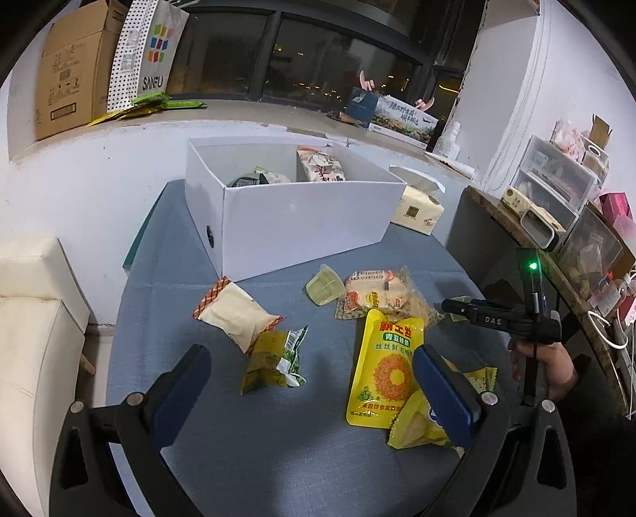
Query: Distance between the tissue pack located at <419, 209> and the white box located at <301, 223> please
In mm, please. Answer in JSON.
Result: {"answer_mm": 307}
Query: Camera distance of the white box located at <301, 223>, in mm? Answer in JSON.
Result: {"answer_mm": 267}
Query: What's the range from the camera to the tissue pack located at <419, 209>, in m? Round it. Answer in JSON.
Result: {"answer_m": 0.45}
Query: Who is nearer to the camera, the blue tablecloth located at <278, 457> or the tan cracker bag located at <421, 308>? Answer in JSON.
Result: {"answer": "blue tablecloth"}
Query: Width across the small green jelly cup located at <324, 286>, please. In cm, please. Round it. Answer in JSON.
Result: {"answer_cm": 4}
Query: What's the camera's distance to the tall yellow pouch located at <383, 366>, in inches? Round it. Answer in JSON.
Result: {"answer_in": 8}
